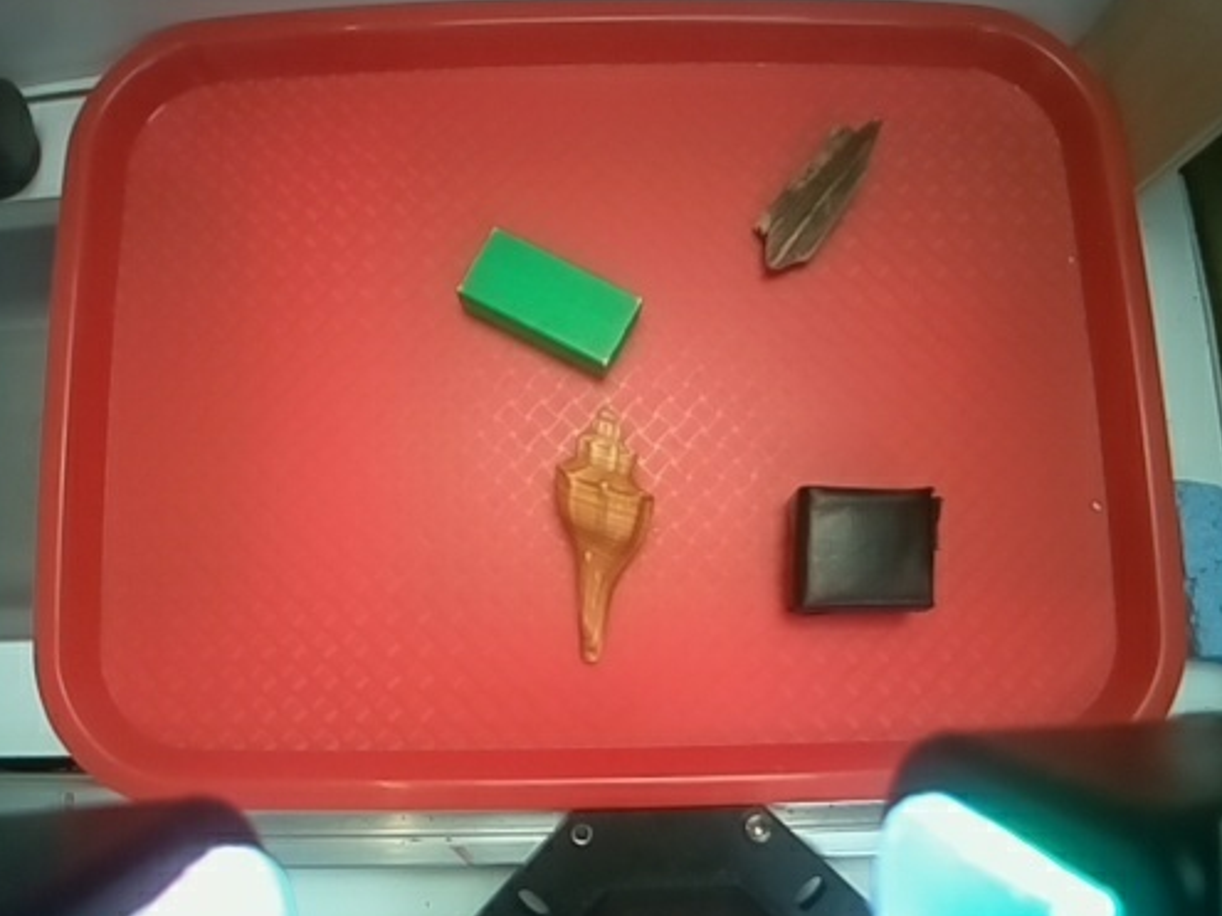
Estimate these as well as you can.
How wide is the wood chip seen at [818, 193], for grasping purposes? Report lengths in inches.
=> 0.9 inches
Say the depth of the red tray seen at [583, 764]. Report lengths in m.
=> 0.283 metres
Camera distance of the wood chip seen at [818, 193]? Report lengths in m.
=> 0.303 metres
